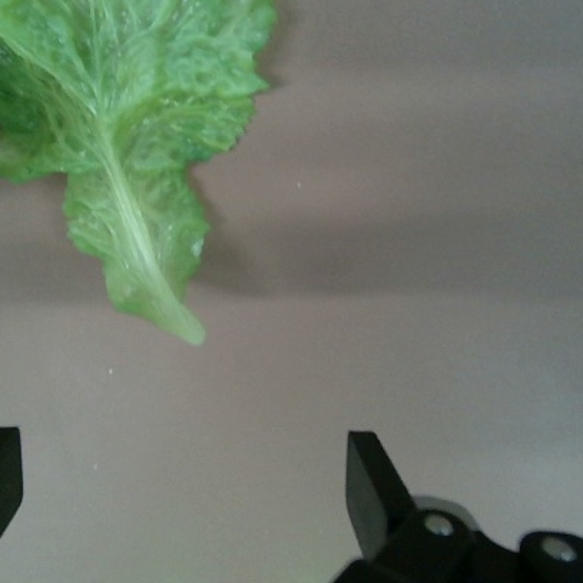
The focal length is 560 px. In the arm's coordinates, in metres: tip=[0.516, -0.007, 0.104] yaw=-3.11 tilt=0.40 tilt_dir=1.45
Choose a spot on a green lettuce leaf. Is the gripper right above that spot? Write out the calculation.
Green lettuce leaf: at (125, 10)
Where the gripper would land: (213, 256)
Gap right in the picture: about -0.028 m
Gap up in the picture: about 0.109 m
Picture right, in the arm's axes = (cos(yaw), sin(yaw)) = (cos(-3.11), sin(-3.11)) = (-1.000, -0.032)
Picture up, in the arm's axes = (-sin(yaw), cos(yaw)) = (0.032, -1.000)
Move = gap right * picture right + gap up * picture up = -0.028 * (-1.000, -0.032) + 0.109 * (0.032, -1.000) = (0.031, -0.108) m
New position = tip + move = (0.516, -0.007) + (0.031, -0.108) = (0.547, -0.115) m
Length of the move = sqrt(0.031^2 + (-0.108)^2) = 0.112 m
Lined up (within 0.02 m)? 0.112 >= 0.02, so no
